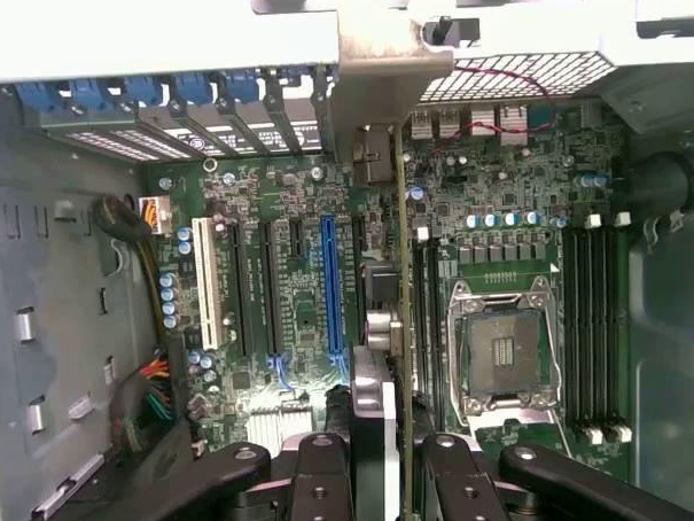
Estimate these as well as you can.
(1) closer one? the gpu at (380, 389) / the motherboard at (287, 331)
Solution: gpu
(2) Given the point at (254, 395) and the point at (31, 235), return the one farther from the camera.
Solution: point at (254, 395)
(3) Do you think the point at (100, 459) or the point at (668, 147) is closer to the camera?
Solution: point at (100, 459)
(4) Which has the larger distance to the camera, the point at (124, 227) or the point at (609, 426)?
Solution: point at (609, 426)
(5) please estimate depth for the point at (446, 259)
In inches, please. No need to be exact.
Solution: 12
